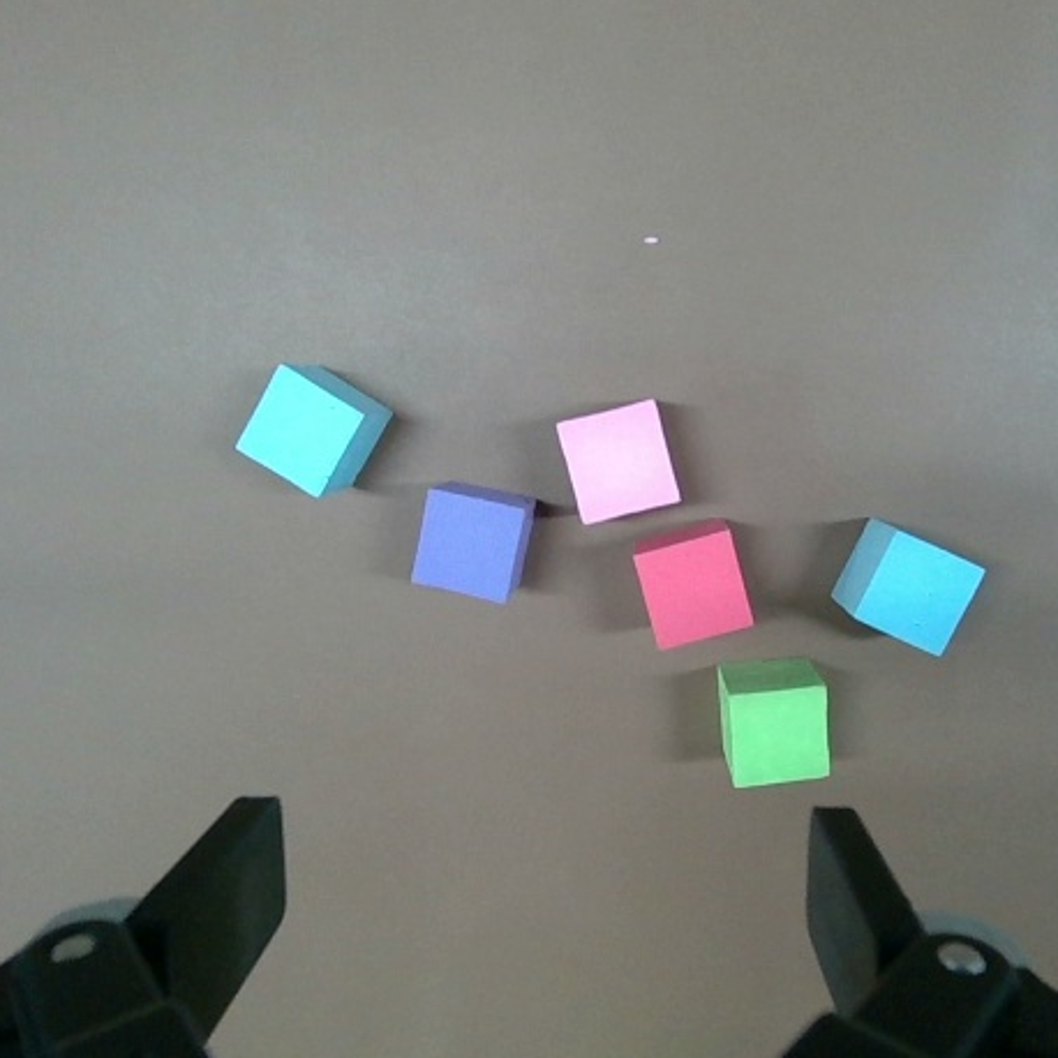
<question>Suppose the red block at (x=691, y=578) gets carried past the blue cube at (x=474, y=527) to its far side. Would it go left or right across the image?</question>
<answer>left</answer>
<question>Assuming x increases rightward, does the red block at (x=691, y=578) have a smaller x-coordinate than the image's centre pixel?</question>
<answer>no</answer>
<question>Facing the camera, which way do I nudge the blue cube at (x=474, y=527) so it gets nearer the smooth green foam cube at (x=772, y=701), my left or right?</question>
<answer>left</answer>
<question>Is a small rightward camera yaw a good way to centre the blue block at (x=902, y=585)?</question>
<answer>yes</answer>
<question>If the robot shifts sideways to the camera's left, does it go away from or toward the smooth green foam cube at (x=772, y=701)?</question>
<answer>away from</answer>
